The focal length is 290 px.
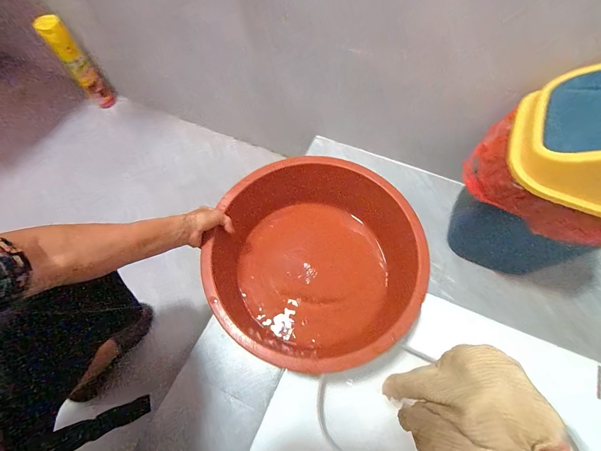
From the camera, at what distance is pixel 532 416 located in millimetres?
219

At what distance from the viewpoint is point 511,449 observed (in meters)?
0.207

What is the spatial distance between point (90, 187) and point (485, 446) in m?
1.173

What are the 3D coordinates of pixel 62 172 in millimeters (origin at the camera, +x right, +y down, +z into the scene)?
(-826, -183, 994)

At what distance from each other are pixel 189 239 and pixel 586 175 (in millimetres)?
545

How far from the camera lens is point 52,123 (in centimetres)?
108.2

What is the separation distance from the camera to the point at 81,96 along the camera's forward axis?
1009mm

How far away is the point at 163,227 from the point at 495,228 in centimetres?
60.5

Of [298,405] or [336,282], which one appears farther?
[336,282]

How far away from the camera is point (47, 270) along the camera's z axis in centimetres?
31.7

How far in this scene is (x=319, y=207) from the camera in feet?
2.029

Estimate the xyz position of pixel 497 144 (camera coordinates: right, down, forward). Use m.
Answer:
(0.306, -0.125, 0.445)

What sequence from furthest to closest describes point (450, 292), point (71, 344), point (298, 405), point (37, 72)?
point (37, 72) > point (450, 292) > point (298, 405) > point (71, 344)

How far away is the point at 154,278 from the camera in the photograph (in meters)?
0.726

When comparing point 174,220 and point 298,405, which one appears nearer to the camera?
point 174,220

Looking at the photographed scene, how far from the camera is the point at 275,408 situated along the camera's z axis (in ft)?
1.670

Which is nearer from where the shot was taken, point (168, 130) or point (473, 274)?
point (473, 274)

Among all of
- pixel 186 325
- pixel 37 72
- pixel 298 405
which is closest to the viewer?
pixel 298 405

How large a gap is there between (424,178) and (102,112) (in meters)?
1.122

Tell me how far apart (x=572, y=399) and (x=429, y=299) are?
26.6cm

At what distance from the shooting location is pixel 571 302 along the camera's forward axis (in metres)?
0.539

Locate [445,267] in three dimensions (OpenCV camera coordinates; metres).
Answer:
(0.307, 0.090, 0.608)

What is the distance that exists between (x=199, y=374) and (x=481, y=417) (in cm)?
48.3
